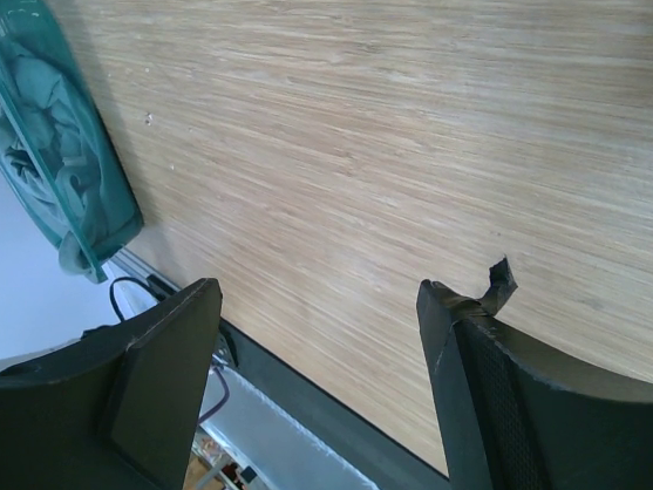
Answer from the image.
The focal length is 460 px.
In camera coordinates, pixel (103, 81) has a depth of 441 millimeters.
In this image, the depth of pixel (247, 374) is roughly 614 millimeters.
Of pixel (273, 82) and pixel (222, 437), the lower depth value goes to pixel (273, 82).
